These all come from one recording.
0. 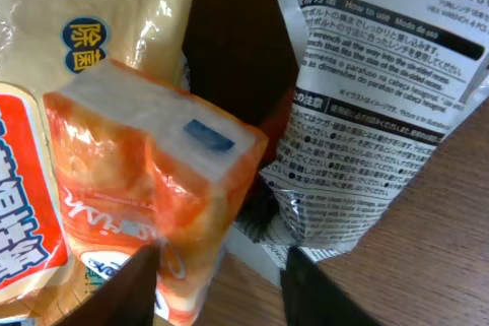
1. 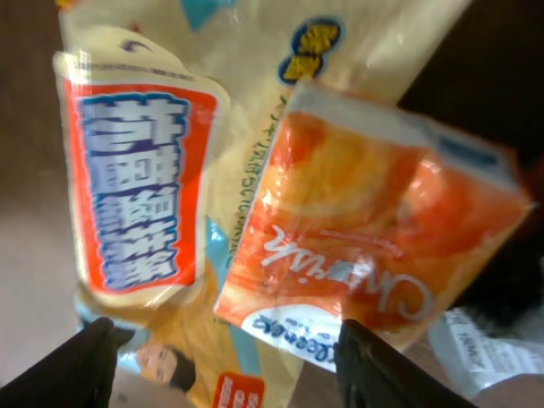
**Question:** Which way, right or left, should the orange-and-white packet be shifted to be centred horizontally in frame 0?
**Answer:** right

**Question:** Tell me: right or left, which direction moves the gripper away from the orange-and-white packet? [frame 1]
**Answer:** left

